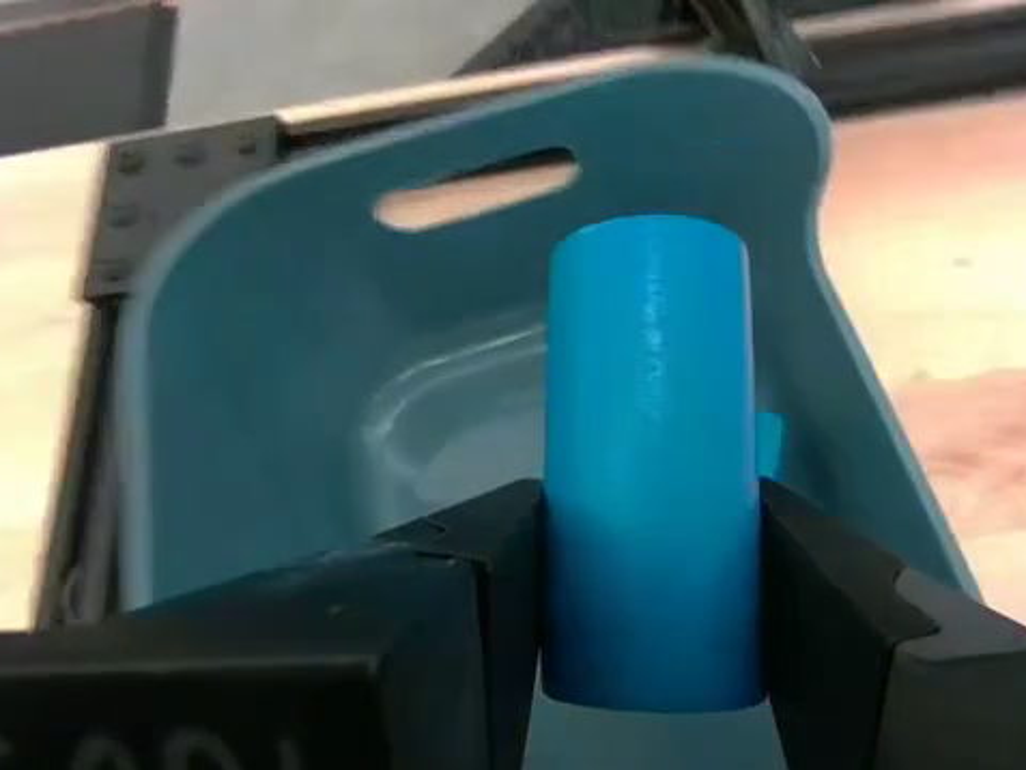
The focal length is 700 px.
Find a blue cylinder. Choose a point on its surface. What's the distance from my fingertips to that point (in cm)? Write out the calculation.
Where the fingertips would meet: at (637, 516), depth ≈ 11.0 cm
Blue cylinder: at (654, 450), depth ≈ 8.5 cm
Forward = object depth - fingertip depth = 8.5 - 11.0 = -2.5 cm
Right of the fingertips ≈ 0.0 cm
Down from the fingertips ≈ -1.2 cm
Distance = √(forward² + right² + down²) = √((-2.5)² + 0.0² + (-1.2)²) = 2.8 cm
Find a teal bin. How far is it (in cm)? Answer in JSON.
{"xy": [287, 368], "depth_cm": 18.1}
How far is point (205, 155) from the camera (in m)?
0.231
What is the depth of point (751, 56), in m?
0.225
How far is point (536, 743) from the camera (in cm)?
18.0
